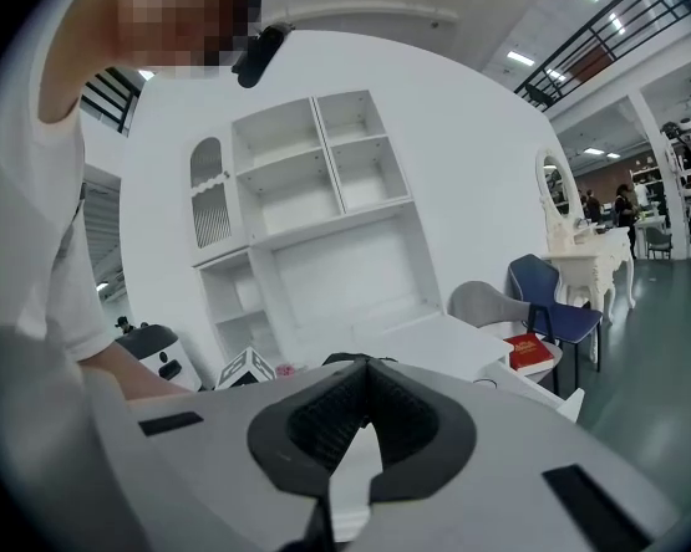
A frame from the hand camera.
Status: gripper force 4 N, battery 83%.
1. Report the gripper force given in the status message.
The gripper force is 4 N.
2. How far away from the viewer does the red book at [532, 349] sit?
22.2 inches
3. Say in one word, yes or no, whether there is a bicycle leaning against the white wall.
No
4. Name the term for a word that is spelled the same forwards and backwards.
A palindrome
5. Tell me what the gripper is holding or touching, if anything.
The gripper doesn't appear to be holding anything.
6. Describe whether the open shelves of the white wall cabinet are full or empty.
Mostly empty
